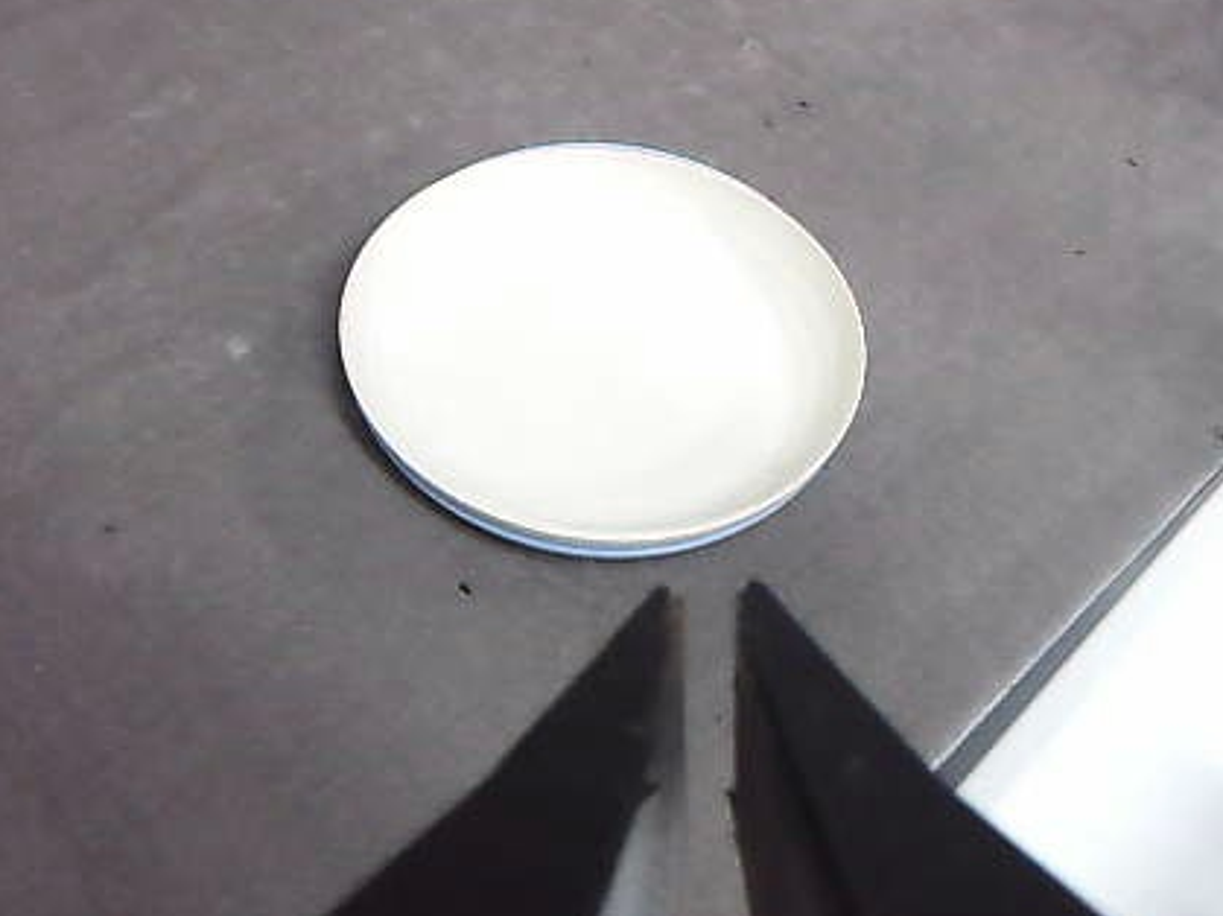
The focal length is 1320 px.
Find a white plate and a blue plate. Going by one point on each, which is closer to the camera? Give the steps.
White plate: pixel (602, 339), depth ≈ 53.7 cm
Blue plate: pixel (518, 532), depth ≈ 48.0 cm
Comparison: 48.0 < 53.7
Closer: blue plate
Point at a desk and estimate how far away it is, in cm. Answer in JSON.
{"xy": [106, 45], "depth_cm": 60.4}
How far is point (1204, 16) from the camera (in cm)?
74.2
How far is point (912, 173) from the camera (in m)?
0.63
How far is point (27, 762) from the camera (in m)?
0.41
